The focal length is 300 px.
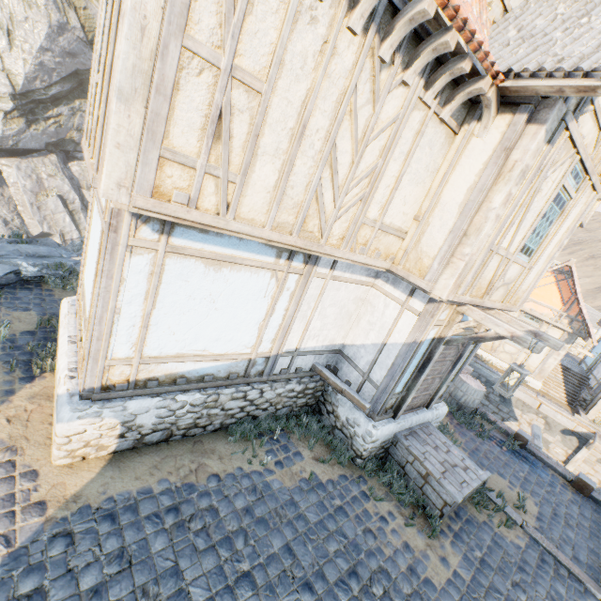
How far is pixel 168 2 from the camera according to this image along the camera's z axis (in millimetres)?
2363

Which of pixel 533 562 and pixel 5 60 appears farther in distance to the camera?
pixel 5 60

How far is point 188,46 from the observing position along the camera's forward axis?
255 cm

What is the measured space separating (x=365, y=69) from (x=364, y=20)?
0.45m

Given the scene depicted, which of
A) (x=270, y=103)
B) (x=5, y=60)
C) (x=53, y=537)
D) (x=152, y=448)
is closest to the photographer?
(x=270, y=103)

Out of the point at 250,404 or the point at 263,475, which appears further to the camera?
the point at 250,404

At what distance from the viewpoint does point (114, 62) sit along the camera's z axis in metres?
2.65

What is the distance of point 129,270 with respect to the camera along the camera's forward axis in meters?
3.77

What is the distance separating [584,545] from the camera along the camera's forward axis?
6816 millimetres

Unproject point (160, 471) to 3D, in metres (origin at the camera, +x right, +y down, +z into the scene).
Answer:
(-2.23, 2.73, 4.78)

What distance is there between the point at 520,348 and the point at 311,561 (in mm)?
16479

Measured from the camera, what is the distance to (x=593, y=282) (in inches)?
2918

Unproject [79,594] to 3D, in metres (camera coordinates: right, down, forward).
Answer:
(-2.42, 3.22, 3.28)

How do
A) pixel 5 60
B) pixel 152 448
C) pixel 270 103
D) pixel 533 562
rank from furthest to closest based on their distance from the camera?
pixel 5 60, pixel 533 562, pixel 152 448, pixel 270 103

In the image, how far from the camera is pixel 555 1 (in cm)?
497

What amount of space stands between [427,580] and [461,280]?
485 cm

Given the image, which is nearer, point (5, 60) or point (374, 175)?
point (374, 175)

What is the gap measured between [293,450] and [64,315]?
5247 mm

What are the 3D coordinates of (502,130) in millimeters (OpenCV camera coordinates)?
(2938, -2461, 4363)

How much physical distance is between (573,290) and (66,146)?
3939 centimetres

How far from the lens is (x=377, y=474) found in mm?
6371

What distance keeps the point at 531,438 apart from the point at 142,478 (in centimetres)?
1228

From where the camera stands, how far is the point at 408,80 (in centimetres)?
381
